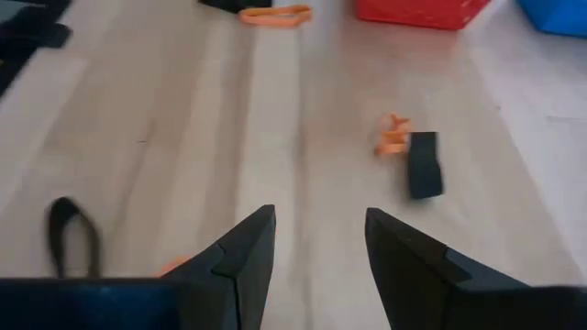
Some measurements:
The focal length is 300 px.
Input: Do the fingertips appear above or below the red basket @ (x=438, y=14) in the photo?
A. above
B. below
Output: B
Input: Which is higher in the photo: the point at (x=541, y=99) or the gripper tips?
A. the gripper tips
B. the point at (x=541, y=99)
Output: B
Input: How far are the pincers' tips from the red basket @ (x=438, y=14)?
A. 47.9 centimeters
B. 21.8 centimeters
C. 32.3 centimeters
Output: C
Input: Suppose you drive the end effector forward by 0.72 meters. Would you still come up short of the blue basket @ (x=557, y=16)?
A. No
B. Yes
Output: A
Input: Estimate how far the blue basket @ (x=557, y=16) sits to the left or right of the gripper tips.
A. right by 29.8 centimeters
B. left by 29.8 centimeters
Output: A
